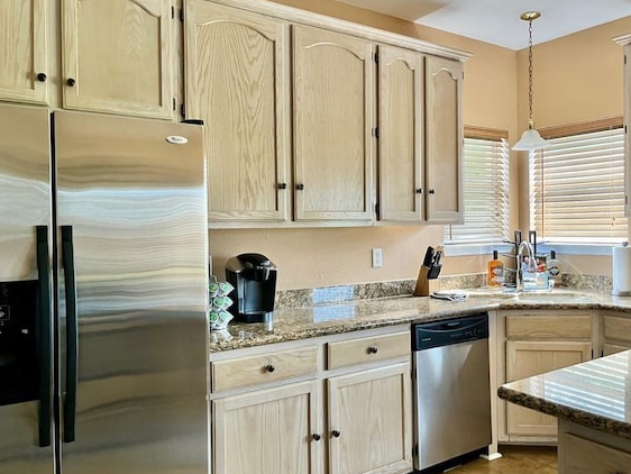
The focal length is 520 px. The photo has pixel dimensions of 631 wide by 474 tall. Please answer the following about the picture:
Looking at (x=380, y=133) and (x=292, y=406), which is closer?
(x=292, y=406)

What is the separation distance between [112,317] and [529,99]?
345 centimetres

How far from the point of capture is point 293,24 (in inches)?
103

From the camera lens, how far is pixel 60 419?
5.65 feet

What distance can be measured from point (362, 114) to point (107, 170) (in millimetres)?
1520

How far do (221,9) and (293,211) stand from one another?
3.29ft

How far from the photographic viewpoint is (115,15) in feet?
6.95

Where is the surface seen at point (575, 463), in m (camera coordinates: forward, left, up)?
(1.33, -0.66, -0.58)

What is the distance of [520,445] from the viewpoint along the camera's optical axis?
3.16 meters

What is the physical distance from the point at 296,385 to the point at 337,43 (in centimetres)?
175

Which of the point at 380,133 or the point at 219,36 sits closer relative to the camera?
the point at 219,36

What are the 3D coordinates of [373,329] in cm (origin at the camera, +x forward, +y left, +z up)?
(252, -28, -44)

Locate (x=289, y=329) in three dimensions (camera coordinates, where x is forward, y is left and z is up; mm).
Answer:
(2327, 116, -410)

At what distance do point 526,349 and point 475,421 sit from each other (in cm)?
51

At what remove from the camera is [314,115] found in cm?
269

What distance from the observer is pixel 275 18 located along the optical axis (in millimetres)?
2552

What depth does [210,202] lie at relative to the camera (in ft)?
7.79

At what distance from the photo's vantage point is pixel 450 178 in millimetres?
3247

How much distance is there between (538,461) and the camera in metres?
2.97

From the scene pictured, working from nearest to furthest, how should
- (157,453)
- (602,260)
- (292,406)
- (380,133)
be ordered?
(157,453) < (292,406) < (380,133) < (602,260)

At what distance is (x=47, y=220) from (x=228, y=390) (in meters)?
0.94

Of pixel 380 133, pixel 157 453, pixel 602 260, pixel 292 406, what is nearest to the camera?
pixel 157 453

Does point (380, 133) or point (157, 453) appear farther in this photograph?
point (380, 133)
